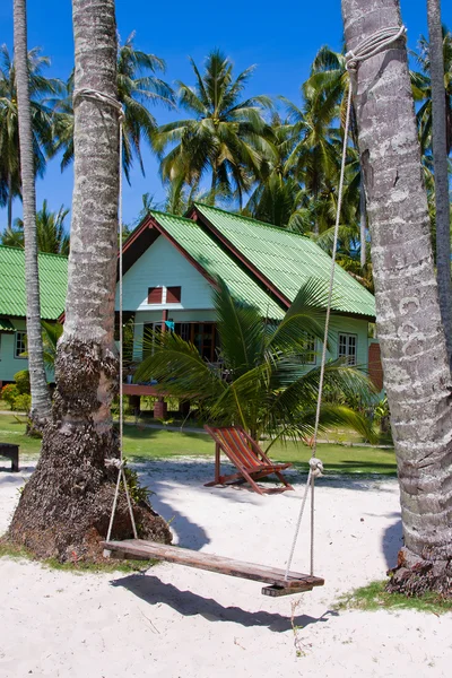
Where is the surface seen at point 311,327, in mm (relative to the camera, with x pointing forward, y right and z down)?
(10695, 1233, -171)

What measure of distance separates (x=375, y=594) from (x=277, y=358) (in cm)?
580

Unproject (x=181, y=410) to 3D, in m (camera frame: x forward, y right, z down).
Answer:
(21.64, -1.30, 2.10)

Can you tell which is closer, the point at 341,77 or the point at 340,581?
the point at 340,581

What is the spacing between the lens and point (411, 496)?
17.0 feet

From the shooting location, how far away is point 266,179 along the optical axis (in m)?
37.7

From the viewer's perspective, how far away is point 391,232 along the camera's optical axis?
17.1 ft

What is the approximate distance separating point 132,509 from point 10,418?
44.9 feet

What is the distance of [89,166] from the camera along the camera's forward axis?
6.56 meters

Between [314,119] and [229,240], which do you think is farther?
[314,119]

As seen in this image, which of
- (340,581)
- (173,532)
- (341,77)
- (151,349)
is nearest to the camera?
(340,581)

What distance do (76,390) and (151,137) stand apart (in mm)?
32682

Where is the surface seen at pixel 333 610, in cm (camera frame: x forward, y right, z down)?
(518, 76, 190)

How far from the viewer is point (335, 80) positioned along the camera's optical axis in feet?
118

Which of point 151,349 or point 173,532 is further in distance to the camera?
point 151,349

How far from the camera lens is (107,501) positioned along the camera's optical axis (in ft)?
20.4

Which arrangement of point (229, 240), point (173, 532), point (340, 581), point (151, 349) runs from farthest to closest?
point (229, 240) > point (151, 349) > point (173, 532) > point (340, 581)

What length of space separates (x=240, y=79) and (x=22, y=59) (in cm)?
2489

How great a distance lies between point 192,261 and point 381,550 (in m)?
14.0

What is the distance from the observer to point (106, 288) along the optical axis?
6.54 meters

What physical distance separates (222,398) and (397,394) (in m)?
5.29

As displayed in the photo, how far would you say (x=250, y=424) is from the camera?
10898mm

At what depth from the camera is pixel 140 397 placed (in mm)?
22906
